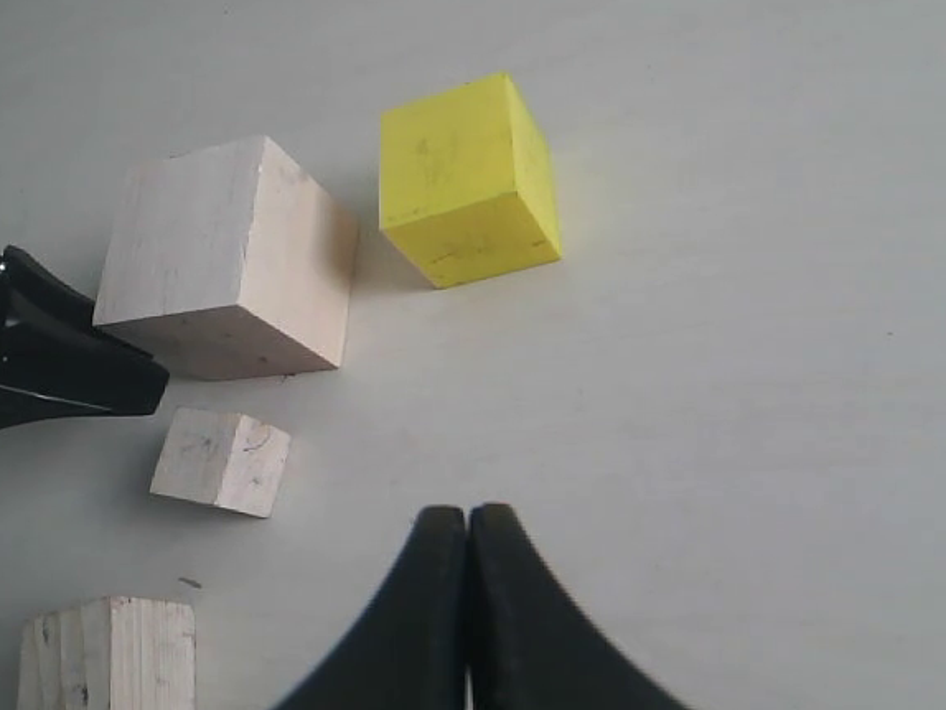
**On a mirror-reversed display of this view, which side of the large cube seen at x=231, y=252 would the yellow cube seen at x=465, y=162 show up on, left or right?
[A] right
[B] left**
B

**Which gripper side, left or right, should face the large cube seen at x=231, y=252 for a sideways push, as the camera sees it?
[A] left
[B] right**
A

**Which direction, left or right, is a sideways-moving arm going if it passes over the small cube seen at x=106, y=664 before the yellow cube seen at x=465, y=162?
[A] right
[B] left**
A

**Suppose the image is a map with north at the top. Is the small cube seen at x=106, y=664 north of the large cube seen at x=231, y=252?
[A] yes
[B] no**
B

